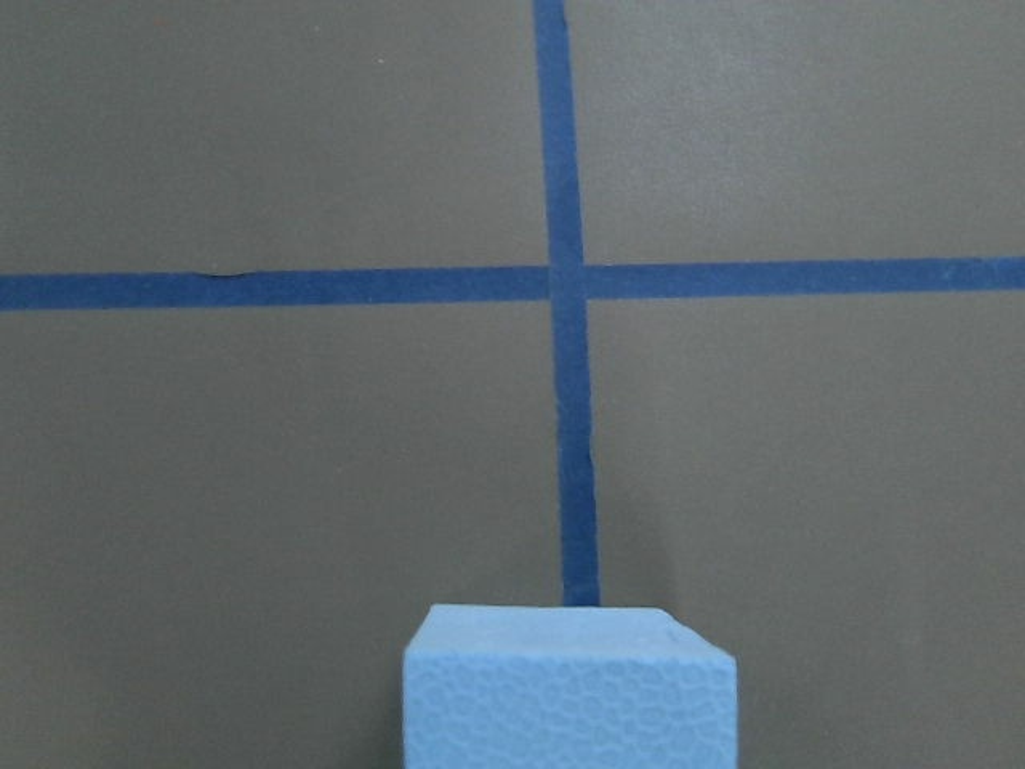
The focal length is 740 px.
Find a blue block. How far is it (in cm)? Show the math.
Location: (521, 688)
Edges: (404, 687), (735, 687)
Size in the image = 735 − 404 = 331 px
Physical size ≈ 5.8 cm
Distance from the camera = focal length × physical size / size in the image = 740 × 5.8 / 331 = 13.0 cm
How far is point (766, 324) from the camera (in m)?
0.20
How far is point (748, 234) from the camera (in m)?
0.21
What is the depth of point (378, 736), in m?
0.19
